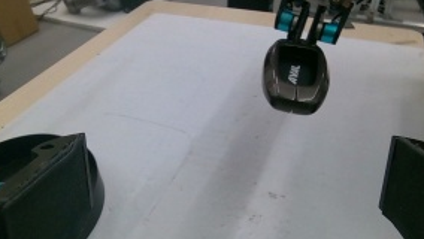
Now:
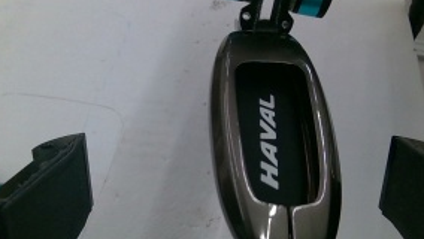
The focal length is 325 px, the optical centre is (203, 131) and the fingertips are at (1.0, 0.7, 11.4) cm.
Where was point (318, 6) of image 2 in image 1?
[332, 37]
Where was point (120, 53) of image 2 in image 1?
[194, 96]
